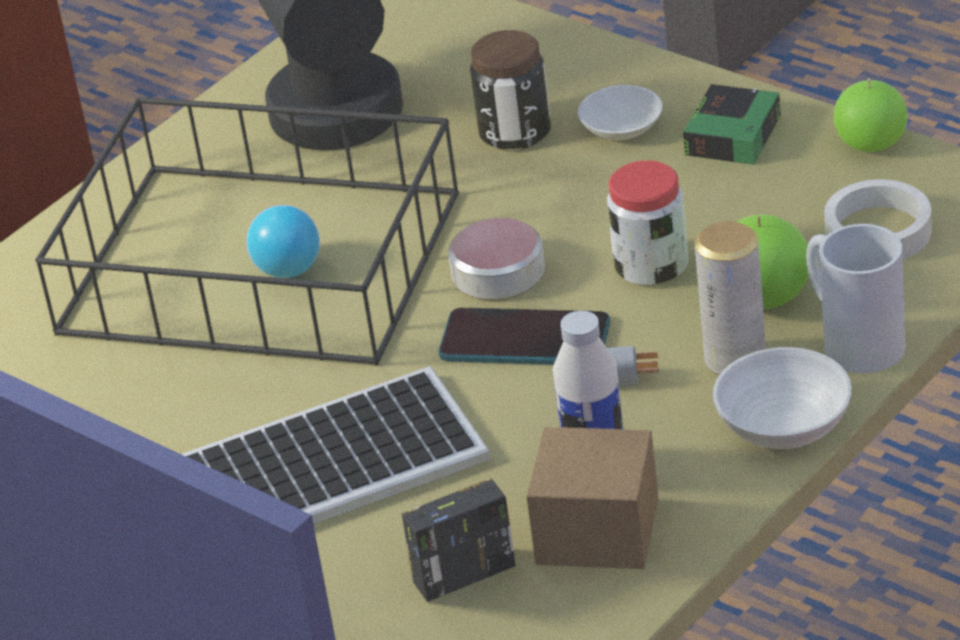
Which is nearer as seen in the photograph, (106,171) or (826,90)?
(106,171)

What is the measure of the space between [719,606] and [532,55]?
36.84 inches

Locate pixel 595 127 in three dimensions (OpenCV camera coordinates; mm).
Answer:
(110, -184, 2967)

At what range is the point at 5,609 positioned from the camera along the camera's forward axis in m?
2.292

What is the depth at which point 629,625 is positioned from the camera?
2434mm

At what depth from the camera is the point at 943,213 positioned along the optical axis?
280.9cm

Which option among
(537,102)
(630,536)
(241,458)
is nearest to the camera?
(630,536)

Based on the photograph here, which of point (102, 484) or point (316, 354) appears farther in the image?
point (316, 354)

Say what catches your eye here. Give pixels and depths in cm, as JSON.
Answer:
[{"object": "phone", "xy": [508, 335], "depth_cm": 272.6}, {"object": "can", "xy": [496, 258], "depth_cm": 277.2}]

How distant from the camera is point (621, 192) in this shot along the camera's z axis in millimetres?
2723

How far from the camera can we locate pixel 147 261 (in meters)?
2.887

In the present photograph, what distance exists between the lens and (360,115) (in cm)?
288.3

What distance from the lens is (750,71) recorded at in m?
4.471

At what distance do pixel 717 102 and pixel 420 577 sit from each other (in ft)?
2.232

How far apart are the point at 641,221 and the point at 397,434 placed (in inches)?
11.69

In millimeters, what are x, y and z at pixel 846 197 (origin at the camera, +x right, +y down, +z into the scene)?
(332, -111, 2809)

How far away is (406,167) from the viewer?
2.960 meters

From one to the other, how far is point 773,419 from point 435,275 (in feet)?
1.248
